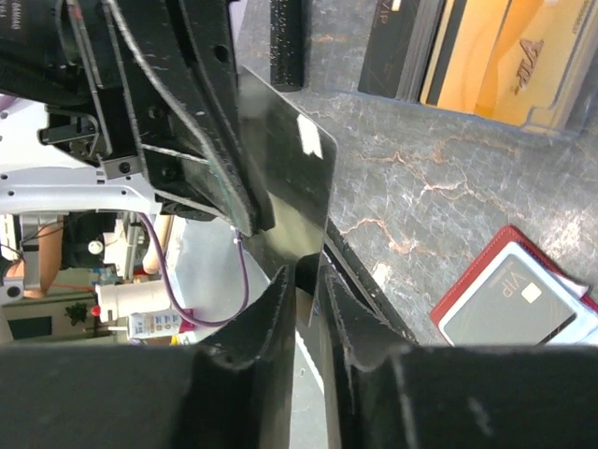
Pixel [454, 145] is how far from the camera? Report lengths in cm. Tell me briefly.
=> Somewhere near 31.6 centimeters.
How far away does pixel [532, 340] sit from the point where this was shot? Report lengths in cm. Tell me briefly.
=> Somewhere near 25.5 centimeters.
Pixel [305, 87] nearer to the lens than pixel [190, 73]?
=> Nope
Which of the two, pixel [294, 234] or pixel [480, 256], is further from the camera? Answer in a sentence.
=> Pixel [480, 256] is farther.
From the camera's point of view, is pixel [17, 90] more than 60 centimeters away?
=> Nope
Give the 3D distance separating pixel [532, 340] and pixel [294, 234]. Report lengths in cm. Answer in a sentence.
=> It comes to 20.2 centimeters.
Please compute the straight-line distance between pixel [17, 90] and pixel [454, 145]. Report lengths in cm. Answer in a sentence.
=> The distance is about 30.0 centimeters.
